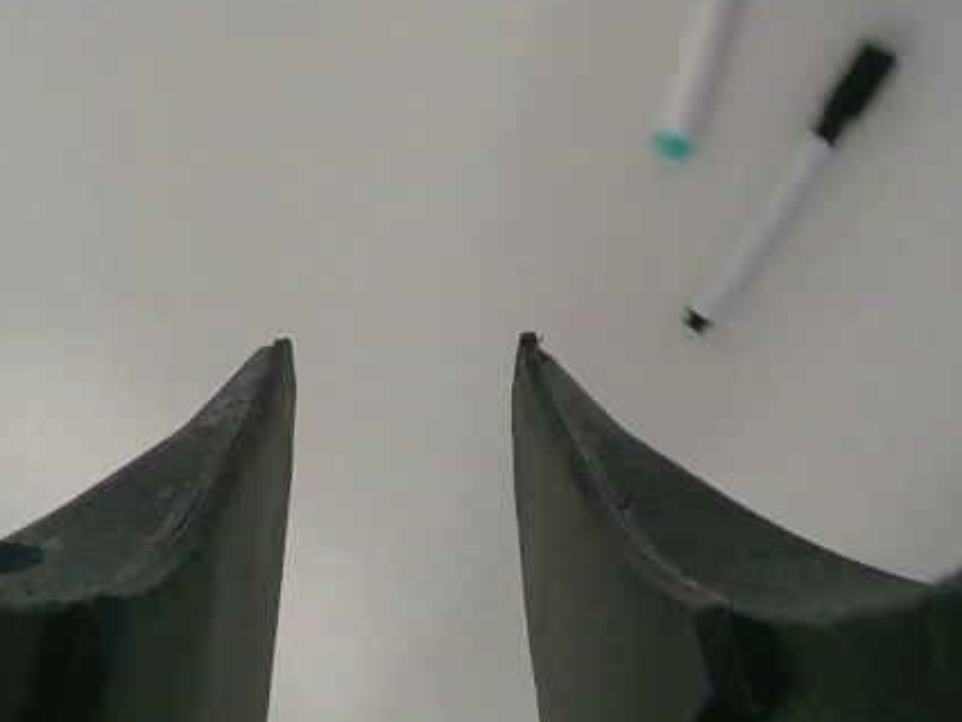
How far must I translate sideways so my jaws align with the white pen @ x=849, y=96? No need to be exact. right: 138 millimeters
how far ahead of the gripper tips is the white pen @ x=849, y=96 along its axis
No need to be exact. 149 millimeters
